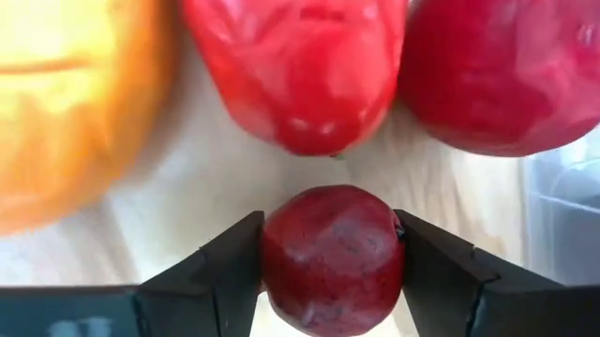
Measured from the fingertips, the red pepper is 59 millimeters away.
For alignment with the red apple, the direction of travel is right.
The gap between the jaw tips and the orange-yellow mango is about 81 millimeters.
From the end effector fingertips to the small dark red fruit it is 26 millimeters.
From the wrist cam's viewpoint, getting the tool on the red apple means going up.
